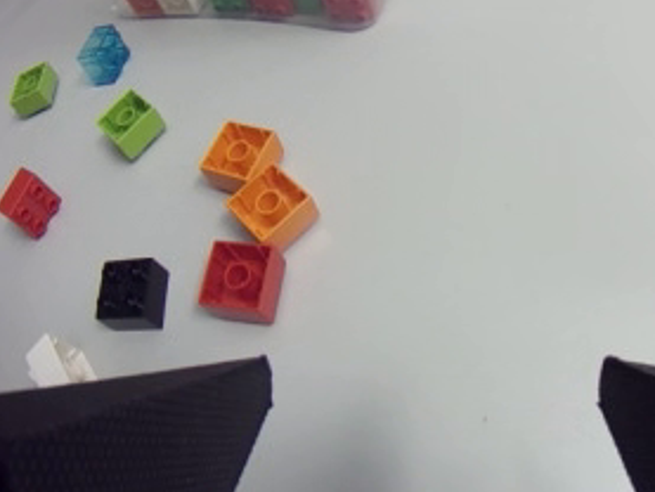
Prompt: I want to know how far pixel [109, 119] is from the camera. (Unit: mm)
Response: I'd say 318 millimeters.

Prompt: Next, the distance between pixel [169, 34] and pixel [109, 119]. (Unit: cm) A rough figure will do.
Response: It's about 10 centimeters.

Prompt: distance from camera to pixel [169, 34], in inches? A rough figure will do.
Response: Maybe 15 inches.

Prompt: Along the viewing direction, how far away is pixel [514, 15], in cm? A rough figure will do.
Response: That's 30 centimeters.

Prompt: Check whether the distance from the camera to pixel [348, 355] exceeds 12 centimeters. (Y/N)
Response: Y

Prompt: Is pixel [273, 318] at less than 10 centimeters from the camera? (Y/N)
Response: N

